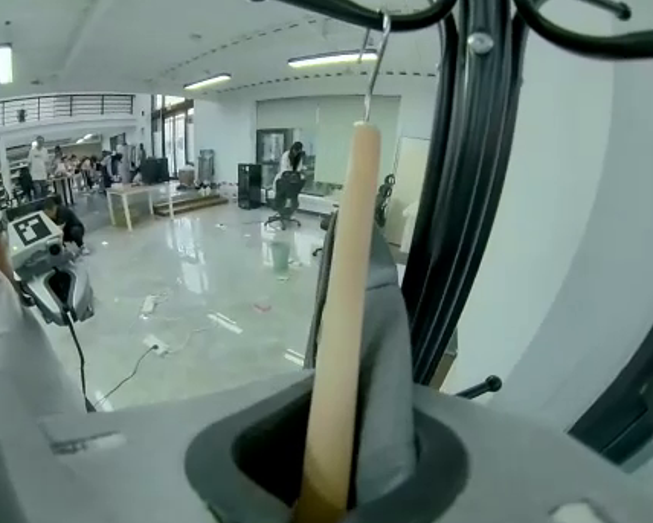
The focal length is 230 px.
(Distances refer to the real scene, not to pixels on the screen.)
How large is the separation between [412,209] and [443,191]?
2738mm

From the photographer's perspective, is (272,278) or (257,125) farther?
(257,125)

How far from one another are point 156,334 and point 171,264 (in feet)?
3.901

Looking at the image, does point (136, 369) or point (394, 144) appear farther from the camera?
point (394, 144)

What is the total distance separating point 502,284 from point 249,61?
14.457 feet

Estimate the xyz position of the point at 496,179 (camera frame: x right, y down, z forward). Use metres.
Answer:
(0.099, -0.048, 0.110)

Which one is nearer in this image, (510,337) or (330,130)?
(510,337)

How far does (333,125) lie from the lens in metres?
3.973

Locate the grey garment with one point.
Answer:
(383, 351)

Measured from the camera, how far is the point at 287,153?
373.0 cm

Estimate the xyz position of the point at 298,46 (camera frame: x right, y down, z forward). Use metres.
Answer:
(-0.416, -2.920, 2.416)

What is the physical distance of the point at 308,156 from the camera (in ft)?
14.403

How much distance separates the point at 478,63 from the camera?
0.087 meters

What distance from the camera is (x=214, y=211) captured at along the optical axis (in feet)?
14.685

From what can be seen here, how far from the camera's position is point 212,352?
1.470 meters

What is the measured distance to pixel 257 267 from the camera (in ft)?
8.530

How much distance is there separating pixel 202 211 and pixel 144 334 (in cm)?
357.1

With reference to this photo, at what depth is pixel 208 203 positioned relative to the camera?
15.548ft

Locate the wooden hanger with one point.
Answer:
[344,320]
